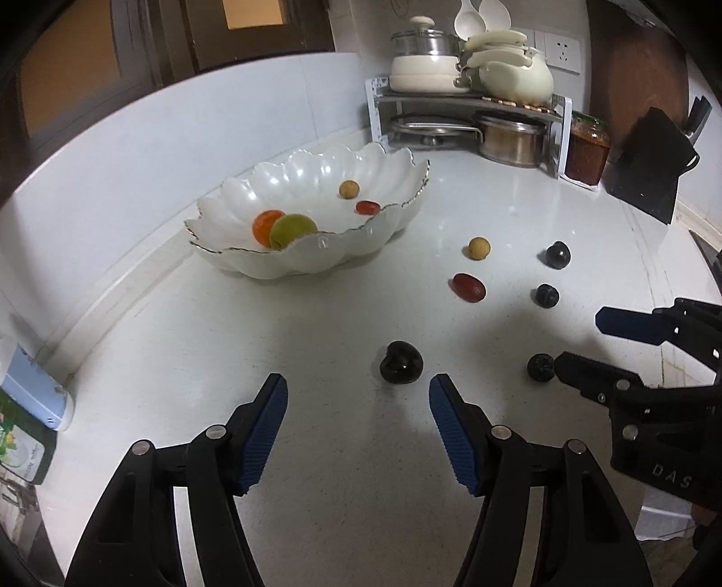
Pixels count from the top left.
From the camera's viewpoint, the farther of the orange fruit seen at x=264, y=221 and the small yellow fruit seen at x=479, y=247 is the orange fruit.
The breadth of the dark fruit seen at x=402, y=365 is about 3 cm.
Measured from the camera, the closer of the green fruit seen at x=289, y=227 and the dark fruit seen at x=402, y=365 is the dark fruit.
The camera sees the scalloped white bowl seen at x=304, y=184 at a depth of 39 cm.
